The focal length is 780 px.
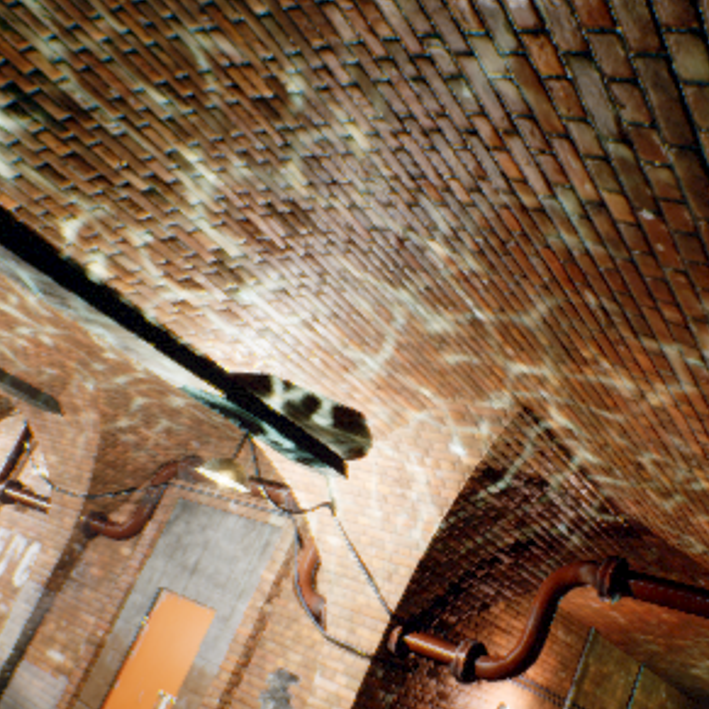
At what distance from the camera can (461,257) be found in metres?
3.67

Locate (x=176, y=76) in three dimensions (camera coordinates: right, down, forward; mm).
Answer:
(-676, -1075, 3469)

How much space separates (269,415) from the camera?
624 cm

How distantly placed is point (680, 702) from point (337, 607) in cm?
969

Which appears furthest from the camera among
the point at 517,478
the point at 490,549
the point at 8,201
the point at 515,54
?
the point at 490,549

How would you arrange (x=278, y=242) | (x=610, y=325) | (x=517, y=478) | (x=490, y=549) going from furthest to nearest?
(x=490, y=549) → (x=517, y=478) → (x=278, y=242) → (x=610, y=325)

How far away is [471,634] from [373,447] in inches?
123

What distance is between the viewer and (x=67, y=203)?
4.61m

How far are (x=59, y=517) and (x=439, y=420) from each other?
23.0 ft

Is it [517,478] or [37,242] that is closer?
[37,242]

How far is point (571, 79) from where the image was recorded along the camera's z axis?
2.25 m

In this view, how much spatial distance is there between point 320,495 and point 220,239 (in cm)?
338

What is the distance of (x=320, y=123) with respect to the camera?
3286mm

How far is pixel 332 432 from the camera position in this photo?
252 inches

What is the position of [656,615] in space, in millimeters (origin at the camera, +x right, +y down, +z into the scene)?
(3738, 3230, 8880)

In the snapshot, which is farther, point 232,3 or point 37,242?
point 37,242

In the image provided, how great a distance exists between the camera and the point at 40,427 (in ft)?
36.5

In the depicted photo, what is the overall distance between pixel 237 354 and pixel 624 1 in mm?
4095

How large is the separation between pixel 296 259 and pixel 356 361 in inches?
42.2

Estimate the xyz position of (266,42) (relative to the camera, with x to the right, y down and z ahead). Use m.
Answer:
(-0.28, -1.07, 3.02)

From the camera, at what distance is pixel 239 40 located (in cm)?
308

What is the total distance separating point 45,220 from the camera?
4813 millimetres
